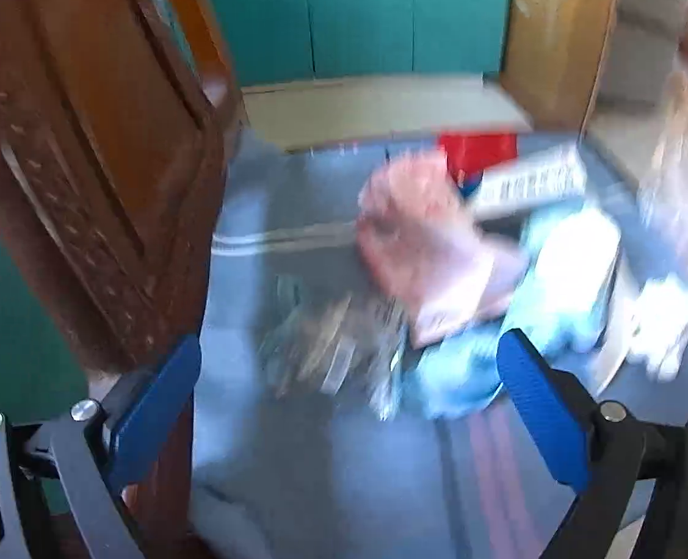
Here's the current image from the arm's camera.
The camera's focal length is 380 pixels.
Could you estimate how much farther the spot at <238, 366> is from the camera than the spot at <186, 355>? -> Roughly 0.122 m farther from the camera.
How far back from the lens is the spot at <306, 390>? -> Roughly 0.216 m from the viewpoint.
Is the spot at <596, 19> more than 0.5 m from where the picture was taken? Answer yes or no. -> yes
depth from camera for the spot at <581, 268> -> I'd say 0.177 m.
